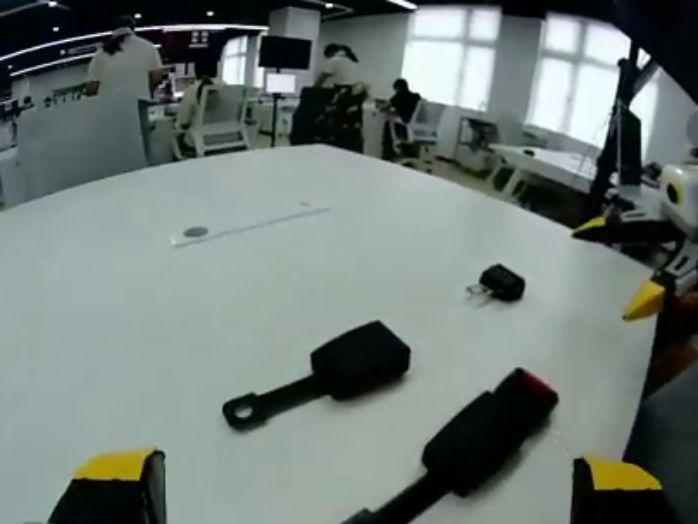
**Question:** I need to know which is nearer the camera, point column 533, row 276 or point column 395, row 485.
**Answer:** Looks like point column 395, row 485.

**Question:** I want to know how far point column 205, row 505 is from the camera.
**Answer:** Its depth is about 180 mm.

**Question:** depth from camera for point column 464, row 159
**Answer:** Approximately 4764 mm.

